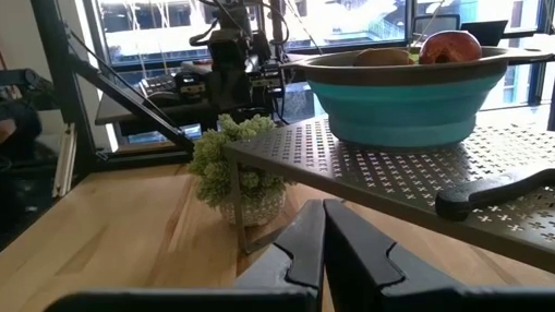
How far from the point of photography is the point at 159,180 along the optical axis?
2.185 ft

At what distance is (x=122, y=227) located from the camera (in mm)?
509

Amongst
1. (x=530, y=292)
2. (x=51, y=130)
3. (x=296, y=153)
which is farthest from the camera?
(x=51, y=130)

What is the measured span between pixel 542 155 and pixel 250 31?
1.674 ft

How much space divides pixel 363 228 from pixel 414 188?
18.0 cm

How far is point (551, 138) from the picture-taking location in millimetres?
302

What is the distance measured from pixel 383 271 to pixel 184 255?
1.319 ft

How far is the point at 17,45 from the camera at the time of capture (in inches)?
119.19

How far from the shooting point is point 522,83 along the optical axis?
3653 mm

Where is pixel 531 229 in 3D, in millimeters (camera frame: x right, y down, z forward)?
(136, 40, 182)

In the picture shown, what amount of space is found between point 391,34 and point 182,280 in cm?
373.2

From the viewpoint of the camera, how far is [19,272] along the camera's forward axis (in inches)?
16.94

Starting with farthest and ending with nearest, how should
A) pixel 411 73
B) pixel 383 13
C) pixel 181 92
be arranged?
pixel 383 13 > pixel 181 92 > pixel 411 73

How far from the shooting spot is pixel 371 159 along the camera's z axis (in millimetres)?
300

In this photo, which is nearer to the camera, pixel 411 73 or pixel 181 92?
pixel 411 73

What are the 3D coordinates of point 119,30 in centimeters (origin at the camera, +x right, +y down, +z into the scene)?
(-150.8, -120.6, 341.5)

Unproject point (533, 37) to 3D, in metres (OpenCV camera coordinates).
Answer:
(2.631, -1.215, 3.455)

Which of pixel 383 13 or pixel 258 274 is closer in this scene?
pixel 258 274

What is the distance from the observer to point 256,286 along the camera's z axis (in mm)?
58

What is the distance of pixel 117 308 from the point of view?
0.114ft

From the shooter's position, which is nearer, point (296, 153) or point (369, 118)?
point (369, 118)

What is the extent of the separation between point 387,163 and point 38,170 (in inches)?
29.33

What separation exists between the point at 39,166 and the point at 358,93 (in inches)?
29.36
